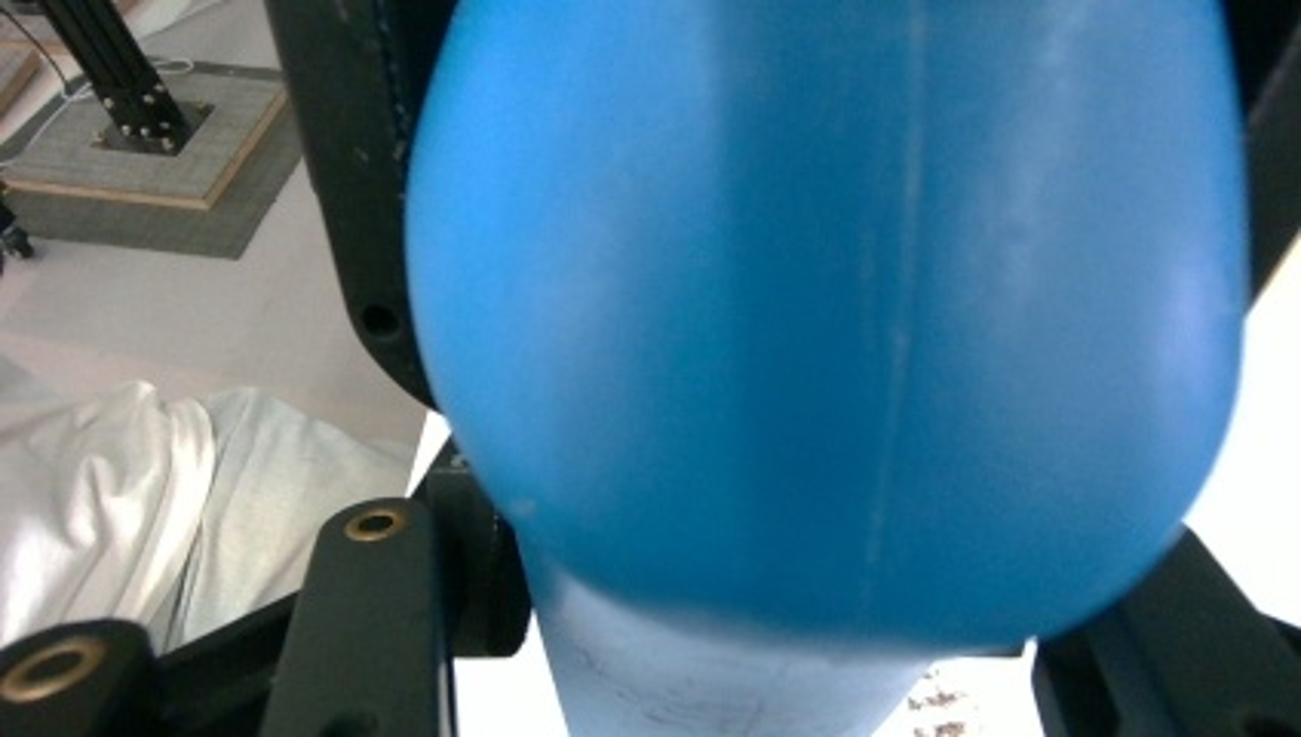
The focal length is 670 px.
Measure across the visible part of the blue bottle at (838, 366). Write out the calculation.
Actual size: about 6.0 cm
Opposite edges: (431, 366), (1235, 366)
Apparent size = 1235 - 431 = 804 px
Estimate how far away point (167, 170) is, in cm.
129.0
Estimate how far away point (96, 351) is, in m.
1.089
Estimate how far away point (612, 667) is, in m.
0.075
